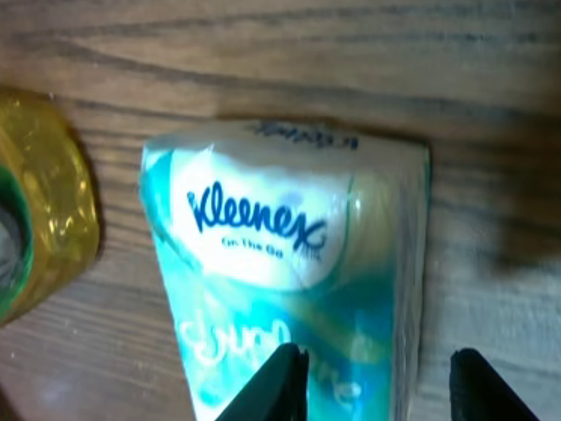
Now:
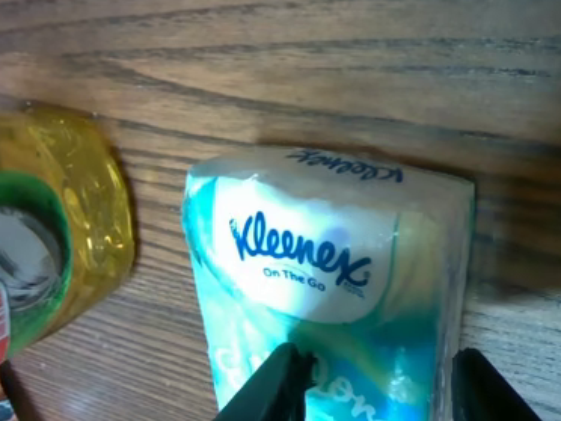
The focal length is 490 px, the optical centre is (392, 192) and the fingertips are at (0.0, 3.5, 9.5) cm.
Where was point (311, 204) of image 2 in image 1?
[266, 172]
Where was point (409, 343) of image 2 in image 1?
[368, 304]
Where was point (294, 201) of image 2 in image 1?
[250, 169]
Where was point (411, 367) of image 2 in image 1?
[371, 328]
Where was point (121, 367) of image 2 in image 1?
[93, 352]
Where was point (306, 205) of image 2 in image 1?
[262, 173]
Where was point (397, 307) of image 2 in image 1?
[354, 269]
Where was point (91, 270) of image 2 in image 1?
[54, 254]
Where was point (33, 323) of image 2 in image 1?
out of view
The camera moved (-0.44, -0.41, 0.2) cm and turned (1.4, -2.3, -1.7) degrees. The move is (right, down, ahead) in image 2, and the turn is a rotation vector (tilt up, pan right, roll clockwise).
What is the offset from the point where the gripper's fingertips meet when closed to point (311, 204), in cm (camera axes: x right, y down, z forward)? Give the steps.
Same point in image 1: (266, 172)
Lens distortion: small
With the camera's turn undone = (266, 172) rotated by (-1.4, 2.3, 1.7) degrees = (287, 181)
Disparity in x = 287 − 311 = -24 px
Pixels from centre = 287 − 392 = -105 px
Depth = (focal length × move right − pixels from centre × move ahead) ÷ disparity = (490 × (-0.44) − (-105) × 0.2) ÷ (-24) = (-215.6 − (-21)) ÷ (-24) = -194.6 ÷ (-24) = 8.1 cm
Right of the camera = (x − centre x) × depth ÷ focal length = (311 − 392) × 8.1 ÷ 490 = -1.3 cm
Down from the camera = (y − centre y) × depth ÷ focal length = (204 − 192) × 8.1 ÷ 490 = 0.2 cm
Offset = (right, down, depth) − fingertips = (-1.3, 0.2, 8.1) − (0.0, 3.5, 9.5) = (-1.3, -3.3, -1.4) cm
If I closed now, would that point be between the fingertips? no
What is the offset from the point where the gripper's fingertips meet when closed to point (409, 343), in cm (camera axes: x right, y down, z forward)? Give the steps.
Same point in image 1: (368, 304)
Lens distortion: small
With the camera's turn undone = (368, 304) rotated by (-1.4, 2.3, 1.7) degrees = (384, 316)
Disparity in y = 316 − 343 = -27 px
Pixels from centre = 316 − 192 = 124 px
Depth = (focal length × move down − pixels from centre × move ahead) ÷ disparity = (490 × (-0.41) − 124 × 0.2) ÷ (-27) = (-200.9 − 24.8) ÷ (-27) = -225.7 ÷ (-27) = 8.4 cm
Right of the camera = (x − centre x) × depth ÷ focal length = (409 − 392) × 8.4 ÷ 490 = 0.3 cm
Down from the camera = (y − centre y) × depth ÷ focal length = (343 − 192) × 8.4 ÷ 490 = 2.6 cm
Offset = (right, down, depth) − fingertips = (0.3, 2.6, 8.4) − (0.0, 3.5, 9.5) = (0.3, -0.9, -1.1) cm
If I closed now, would that point be between the fingertips? maybe
